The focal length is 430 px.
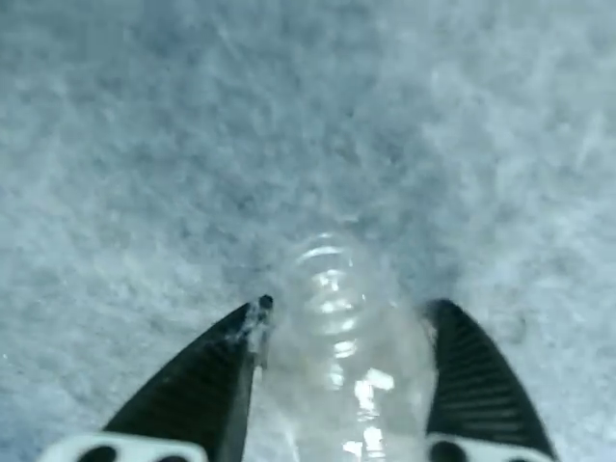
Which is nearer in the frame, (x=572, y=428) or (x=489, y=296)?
(x=489, y=296)

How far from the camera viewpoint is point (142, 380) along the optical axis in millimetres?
150

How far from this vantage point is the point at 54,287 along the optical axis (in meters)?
0.132

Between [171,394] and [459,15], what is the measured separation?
0.301ft

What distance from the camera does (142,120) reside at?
0.100 metres

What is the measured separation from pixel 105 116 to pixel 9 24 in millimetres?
26

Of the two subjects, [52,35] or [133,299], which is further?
[133,299]

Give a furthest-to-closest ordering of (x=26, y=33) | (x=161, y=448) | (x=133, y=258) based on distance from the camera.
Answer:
1. (x=133, y=258)
2. (x=26, y=33)
3. (x=161, y=448)

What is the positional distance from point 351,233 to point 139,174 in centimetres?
5.4

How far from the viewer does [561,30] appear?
80 mm

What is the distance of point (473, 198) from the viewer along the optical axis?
0.099 m

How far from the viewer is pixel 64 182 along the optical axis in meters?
0.112

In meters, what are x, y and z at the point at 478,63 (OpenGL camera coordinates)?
(0.033, 0.033, -0.084)

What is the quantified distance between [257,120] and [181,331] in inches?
2.86

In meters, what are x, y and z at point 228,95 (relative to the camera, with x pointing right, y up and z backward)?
(-0.017, 0.029, -0.095)

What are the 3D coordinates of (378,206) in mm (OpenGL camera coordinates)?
(17, 6, -103)

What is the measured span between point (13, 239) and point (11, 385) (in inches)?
2.77

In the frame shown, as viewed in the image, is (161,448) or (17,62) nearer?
(161,448)

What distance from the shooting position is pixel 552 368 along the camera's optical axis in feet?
0.401

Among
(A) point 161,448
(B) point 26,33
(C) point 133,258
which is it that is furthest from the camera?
(C) point 133,258

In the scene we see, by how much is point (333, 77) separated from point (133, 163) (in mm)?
52

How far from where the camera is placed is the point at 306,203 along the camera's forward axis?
10.5 centimetres

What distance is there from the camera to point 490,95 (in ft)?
0.286
